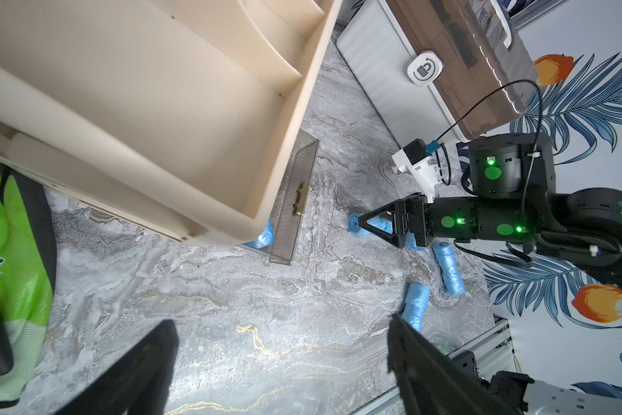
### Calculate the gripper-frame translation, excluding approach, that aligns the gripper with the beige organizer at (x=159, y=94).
left: 70 millimeters and up: 78 millimeters

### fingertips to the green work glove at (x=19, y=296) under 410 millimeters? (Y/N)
Y

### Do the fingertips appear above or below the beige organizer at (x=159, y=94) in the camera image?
below

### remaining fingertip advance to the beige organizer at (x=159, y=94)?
~81 millimeters

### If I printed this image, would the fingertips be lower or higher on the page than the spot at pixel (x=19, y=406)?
higher

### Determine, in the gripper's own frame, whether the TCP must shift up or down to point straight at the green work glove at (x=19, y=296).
down

